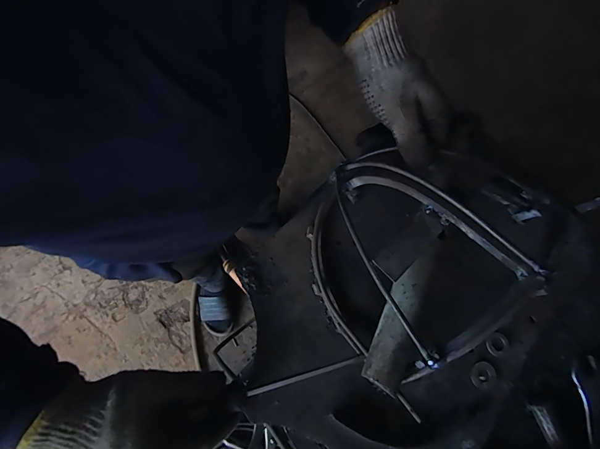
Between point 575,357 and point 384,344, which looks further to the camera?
point 575,357

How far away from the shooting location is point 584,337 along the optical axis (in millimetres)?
407

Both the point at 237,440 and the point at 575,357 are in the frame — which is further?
the point at 237,440

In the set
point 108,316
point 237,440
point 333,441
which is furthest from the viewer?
point 108,316

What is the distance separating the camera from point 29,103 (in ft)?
0.53

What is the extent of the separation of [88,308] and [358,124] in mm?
1153

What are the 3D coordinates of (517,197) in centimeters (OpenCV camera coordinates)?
(24.4, -3.0, 39.0)

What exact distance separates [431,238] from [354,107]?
116.6 centimetres

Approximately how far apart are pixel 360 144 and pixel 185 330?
0.99 m

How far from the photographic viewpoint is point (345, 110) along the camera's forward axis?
1.37 m

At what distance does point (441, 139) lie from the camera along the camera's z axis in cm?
33.0

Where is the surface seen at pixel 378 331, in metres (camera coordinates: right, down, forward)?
(0.069, 0.093, 0.304)

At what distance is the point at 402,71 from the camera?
1.004 feet

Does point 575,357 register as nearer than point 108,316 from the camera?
Yes

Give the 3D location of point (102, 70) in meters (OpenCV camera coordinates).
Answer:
(-0.102, -0.080, 0.180)

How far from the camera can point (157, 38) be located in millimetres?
191

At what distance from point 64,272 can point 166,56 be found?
1234mm

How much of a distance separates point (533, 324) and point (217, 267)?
813mm

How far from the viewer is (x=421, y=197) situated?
0.989ft

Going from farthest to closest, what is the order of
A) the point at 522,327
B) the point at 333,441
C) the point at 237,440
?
the point at 237,440, the point at 522,327, the point at 333,441

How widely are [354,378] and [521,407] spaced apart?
19.5cm

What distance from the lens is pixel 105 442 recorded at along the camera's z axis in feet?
0.84

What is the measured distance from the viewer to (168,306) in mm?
1160
